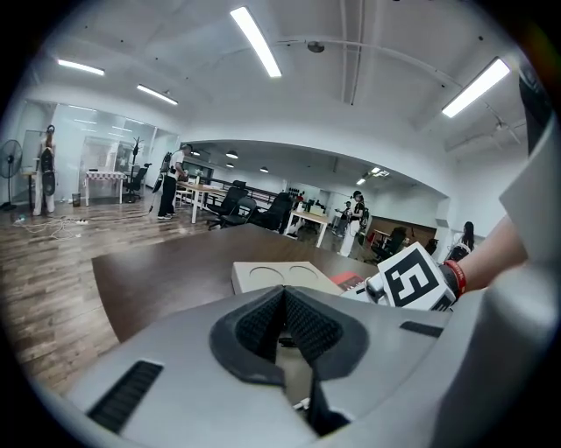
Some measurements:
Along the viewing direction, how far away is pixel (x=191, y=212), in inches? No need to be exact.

About 121 inches

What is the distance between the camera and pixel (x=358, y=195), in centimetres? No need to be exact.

About 251 centimetres

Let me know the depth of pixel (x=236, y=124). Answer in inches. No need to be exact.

About 113 inches

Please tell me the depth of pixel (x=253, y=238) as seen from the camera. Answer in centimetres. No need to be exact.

About 64 centimetres

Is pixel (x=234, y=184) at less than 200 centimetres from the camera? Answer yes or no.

No

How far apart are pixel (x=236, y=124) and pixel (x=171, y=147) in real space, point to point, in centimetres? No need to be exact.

About 272 centimetres

